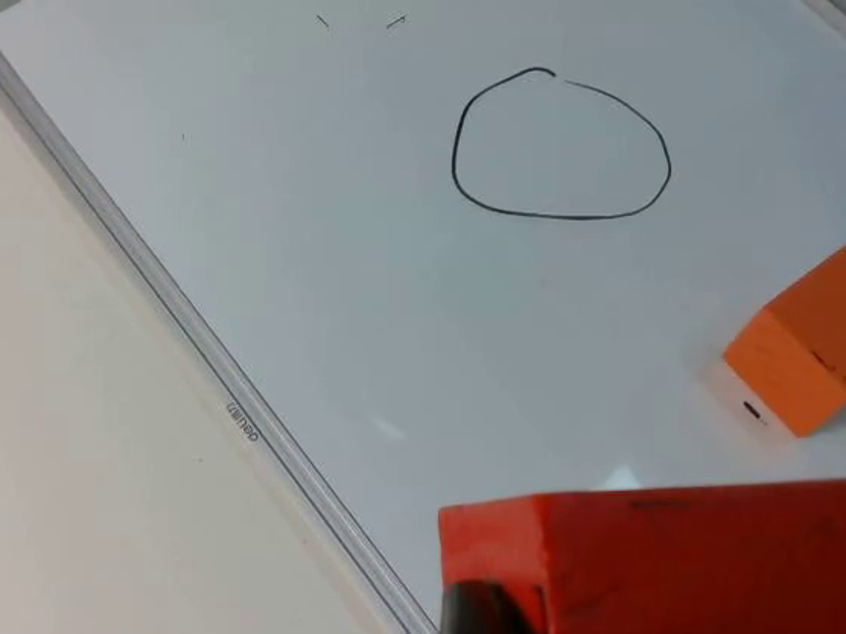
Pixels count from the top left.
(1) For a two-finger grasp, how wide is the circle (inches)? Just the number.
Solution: 4.2
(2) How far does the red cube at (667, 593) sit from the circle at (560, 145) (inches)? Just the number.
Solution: 15.7
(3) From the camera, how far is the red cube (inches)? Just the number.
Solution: 4.2
